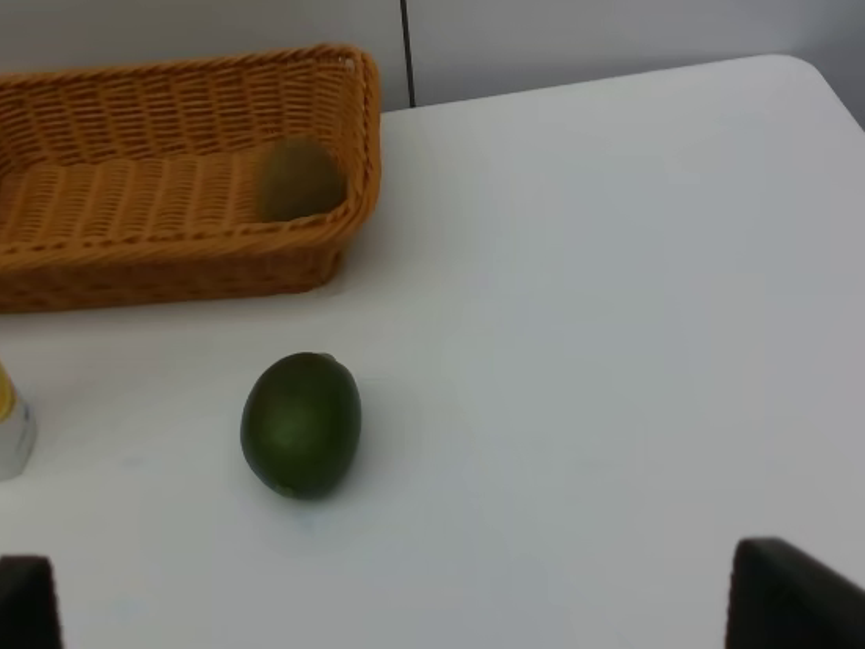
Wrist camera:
Q1. By how much, and which way, is the kiwi located at x=302, y=183 off to the side of the gripper?
A1. 2.5 cm to the left

Q2. Forward distance along the approach axis, fingertips to the kiwi located at x=302, y=183?
A2. roughly 42.5 cm

